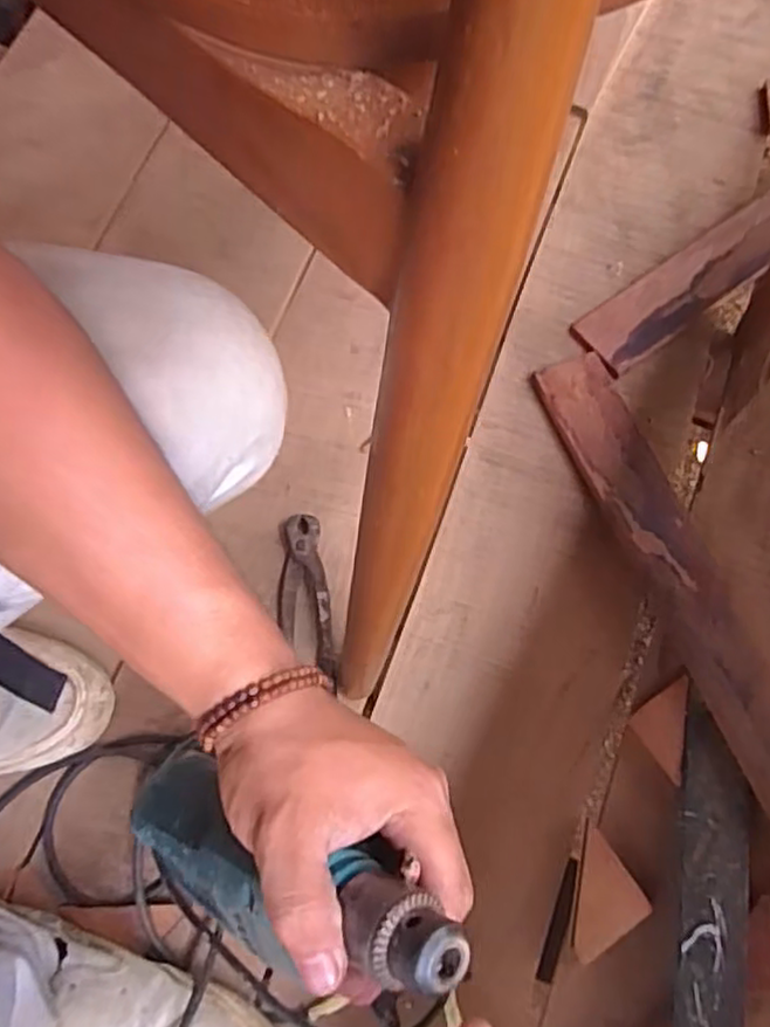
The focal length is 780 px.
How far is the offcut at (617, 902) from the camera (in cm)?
57.4
